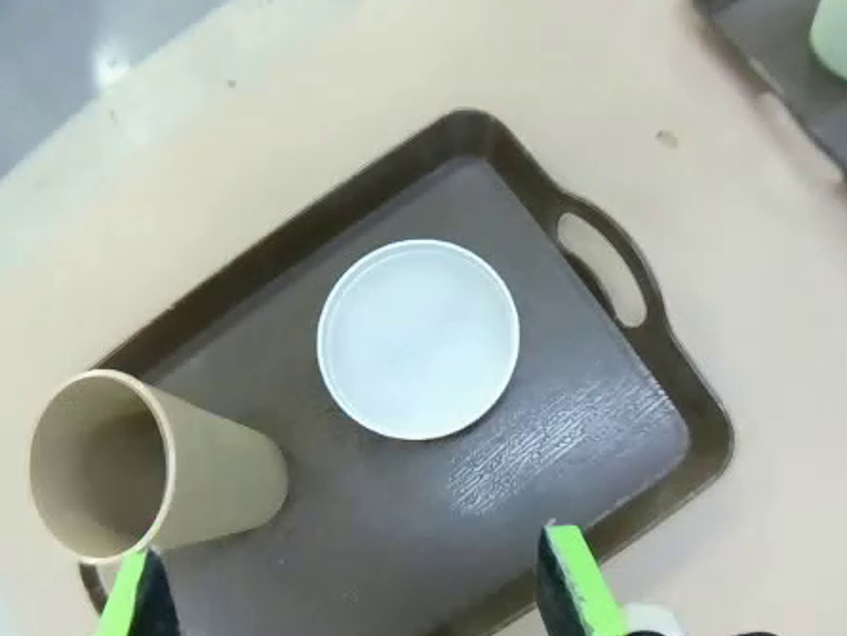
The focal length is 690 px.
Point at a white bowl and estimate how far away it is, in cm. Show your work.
Position in the image: (419, 341)
Edges: (316, 339), (518, 339)
Size in the image = 518 − 316 = 202 px
Actual size ≈ 11.3 cm
Distance from the camera = focal length × actual size / size in the image = 690 × 11.3 / 202 = 38.6 cm
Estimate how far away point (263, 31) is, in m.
1.562
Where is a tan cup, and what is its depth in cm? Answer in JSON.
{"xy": [143, 471], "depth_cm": 37.9}
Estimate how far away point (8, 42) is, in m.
1.720
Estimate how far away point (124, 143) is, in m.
1.557
